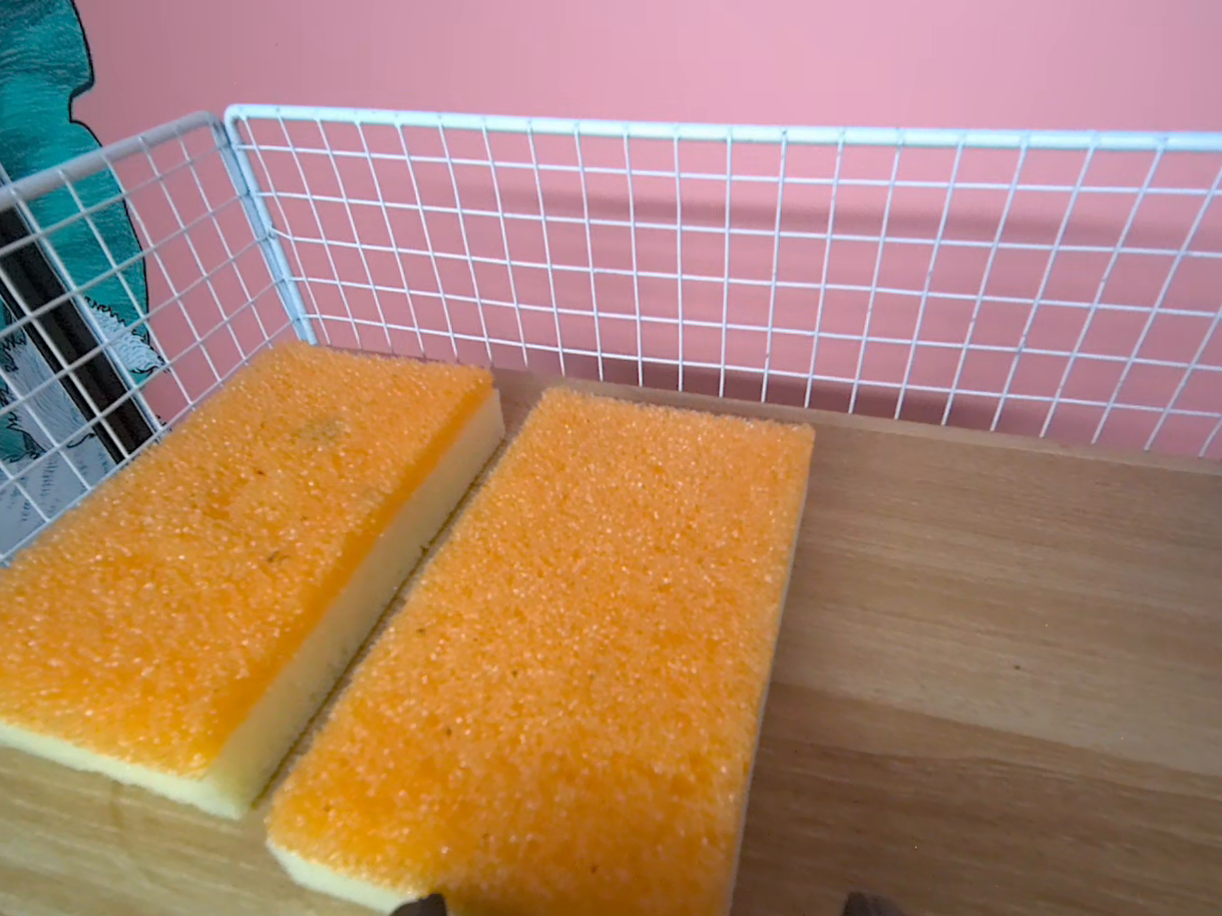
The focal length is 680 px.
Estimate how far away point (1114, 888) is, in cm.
10.7
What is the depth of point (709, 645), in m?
0.117
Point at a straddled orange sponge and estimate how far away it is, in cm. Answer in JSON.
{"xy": [521, 771], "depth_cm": 10.3}
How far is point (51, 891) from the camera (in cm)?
11.3
